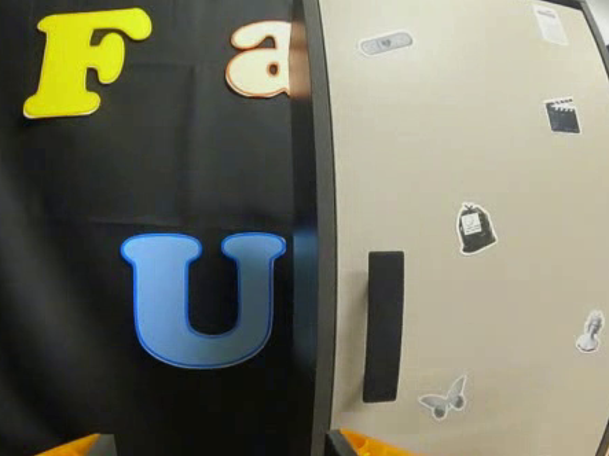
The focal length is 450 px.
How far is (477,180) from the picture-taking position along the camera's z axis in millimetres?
395

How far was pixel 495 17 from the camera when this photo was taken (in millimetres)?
427

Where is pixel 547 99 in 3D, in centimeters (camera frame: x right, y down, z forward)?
(27.6, -15.6, 41.6)

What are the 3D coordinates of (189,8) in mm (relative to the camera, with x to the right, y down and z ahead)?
(-250, -598, 904)

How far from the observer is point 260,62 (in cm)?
92.8

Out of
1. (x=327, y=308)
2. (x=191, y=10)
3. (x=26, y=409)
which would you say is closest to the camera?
(x=327, y=308)

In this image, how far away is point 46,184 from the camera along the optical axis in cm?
78.5

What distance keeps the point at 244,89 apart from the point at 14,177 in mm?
545

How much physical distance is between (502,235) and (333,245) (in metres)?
0.166

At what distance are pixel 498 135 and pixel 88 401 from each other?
0.886m

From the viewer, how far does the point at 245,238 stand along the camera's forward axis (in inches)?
33.78

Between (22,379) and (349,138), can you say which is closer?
(349,138)

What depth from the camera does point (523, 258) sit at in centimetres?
39.2

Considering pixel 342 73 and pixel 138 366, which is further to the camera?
pixel 138 366

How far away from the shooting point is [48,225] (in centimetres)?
78.1

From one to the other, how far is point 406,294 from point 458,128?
0.605ft

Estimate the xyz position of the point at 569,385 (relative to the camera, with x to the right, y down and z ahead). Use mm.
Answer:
(304, 190, 395)

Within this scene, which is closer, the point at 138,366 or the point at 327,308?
the point at 327,308

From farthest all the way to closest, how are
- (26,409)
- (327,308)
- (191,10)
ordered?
(191,10) → (26,409) → (327,308)

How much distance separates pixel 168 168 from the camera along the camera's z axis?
84.9 cm

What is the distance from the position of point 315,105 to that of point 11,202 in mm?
715

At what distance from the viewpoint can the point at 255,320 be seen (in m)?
0.847

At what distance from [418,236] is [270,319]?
53.7 centimetres
